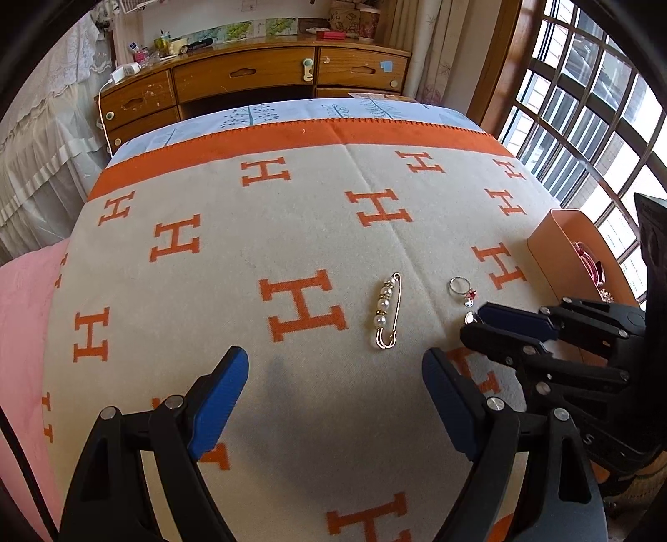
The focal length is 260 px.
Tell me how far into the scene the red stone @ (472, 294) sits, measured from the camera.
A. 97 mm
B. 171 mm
B
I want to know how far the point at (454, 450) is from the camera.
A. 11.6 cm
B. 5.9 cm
A
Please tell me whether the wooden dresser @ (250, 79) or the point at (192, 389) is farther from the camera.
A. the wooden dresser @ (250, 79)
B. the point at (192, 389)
A
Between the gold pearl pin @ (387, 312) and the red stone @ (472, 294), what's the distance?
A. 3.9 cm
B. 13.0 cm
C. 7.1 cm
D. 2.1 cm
C
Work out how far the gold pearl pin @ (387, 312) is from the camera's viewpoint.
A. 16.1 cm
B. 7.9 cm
A
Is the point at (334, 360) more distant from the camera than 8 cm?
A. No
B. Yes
B
